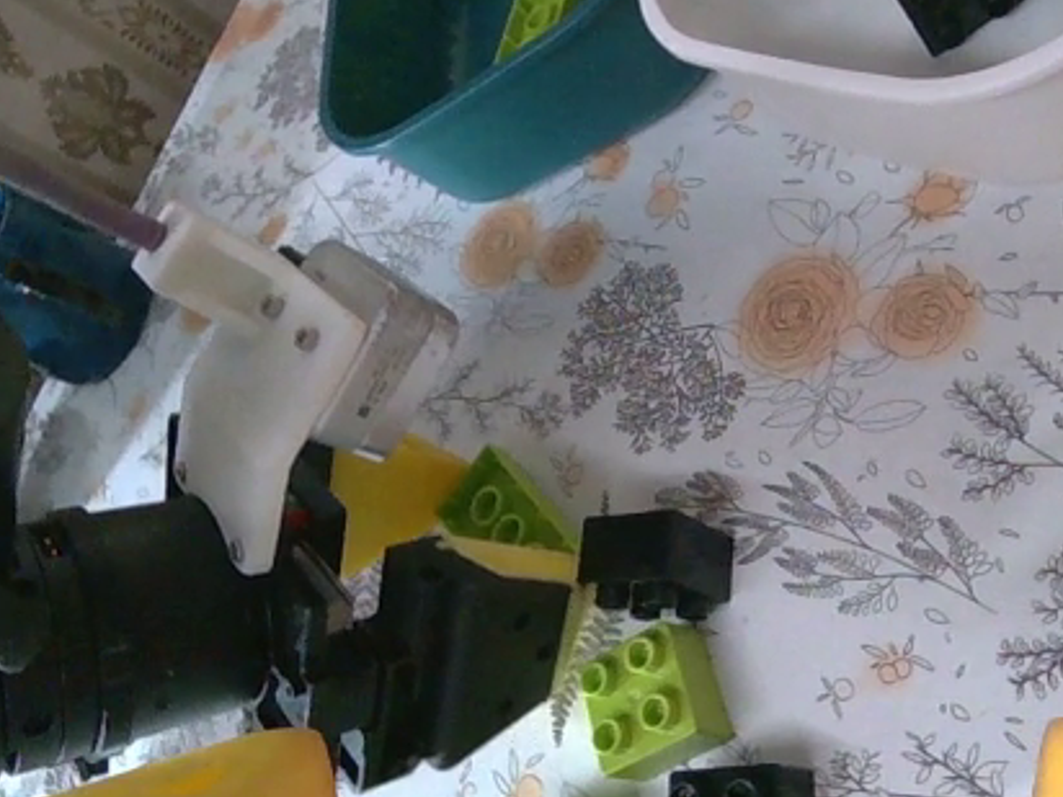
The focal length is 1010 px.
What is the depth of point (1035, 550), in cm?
24.4
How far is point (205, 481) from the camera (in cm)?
24.8
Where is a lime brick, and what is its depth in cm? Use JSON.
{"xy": [656, 713], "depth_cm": 26.3}
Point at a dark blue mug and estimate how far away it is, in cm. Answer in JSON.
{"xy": [60, 282], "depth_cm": 51.5}
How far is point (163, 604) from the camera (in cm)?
23.0
